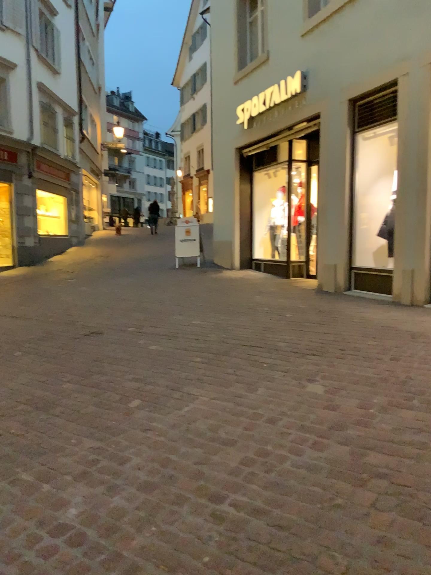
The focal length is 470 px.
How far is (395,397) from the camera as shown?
290cm

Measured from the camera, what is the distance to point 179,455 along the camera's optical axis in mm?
2502

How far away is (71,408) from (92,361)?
1.01m

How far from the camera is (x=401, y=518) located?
1.86 metres

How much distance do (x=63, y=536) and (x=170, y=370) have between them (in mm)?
1921

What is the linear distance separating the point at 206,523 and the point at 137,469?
589 mm

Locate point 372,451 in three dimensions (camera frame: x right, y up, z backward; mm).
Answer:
(785, -845, -2357)

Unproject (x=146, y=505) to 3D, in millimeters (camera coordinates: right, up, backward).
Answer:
(-305, -994, -2105)

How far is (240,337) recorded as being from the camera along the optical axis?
4.52 meters

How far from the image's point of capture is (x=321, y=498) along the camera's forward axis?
2035mm

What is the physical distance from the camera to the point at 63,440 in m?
2.82

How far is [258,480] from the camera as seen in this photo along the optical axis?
7.25 ft

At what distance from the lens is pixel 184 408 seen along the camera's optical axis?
3092 millimetres

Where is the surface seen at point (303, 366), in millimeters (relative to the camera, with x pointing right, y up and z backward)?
(675, -648, -3623)

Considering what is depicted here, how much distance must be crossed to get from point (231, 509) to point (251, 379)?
1481 mm

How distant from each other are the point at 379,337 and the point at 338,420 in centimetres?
162

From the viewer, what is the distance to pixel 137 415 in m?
3.07
